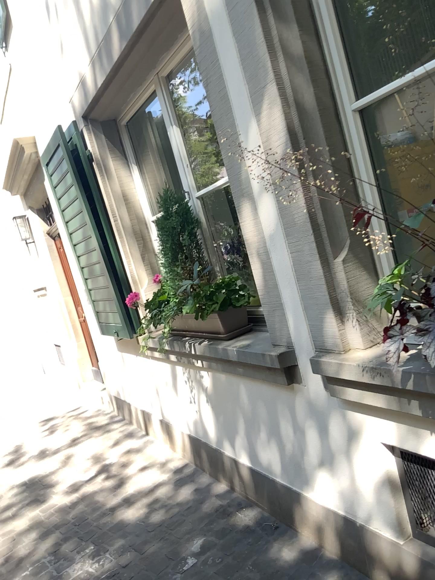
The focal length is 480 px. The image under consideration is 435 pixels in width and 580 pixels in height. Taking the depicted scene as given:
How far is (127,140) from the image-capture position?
324cm

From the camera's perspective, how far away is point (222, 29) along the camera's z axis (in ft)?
5.53

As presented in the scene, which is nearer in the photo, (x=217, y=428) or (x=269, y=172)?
(x=269, y=172)

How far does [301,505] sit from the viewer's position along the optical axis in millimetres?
2096

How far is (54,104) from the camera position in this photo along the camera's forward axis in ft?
12.0

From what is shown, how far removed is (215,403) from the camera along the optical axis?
2625 mm

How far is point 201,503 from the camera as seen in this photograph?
8.76 ft

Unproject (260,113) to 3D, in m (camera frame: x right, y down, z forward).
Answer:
(0.14, -0.59, 1.62)

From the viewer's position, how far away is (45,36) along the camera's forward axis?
3.41 m

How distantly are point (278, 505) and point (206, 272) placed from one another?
4.06 feet

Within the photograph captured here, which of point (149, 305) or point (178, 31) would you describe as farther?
point (149, 305)

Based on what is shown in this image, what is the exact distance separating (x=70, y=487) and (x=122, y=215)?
1935mm

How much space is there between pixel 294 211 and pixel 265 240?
23 centimetres

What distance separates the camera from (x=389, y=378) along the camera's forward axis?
139 centimetres

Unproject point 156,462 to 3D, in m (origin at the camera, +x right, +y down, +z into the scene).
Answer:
(-0.43, 1.21, 3.36)

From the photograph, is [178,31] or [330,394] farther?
[178,31]

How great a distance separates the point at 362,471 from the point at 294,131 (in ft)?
3.87

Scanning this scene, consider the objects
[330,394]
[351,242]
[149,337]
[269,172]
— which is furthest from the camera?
[149,337]

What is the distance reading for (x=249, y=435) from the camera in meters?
2.38

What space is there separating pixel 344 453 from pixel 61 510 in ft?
7.09

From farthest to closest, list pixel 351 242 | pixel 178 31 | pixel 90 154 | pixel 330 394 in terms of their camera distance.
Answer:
pixel 90 154 → pixel 178 31 → pixel 330 394 → pixel 351 242

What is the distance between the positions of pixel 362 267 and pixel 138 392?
2710 mm

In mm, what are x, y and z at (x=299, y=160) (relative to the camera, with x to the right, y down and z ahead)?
(210, -331, 1255)
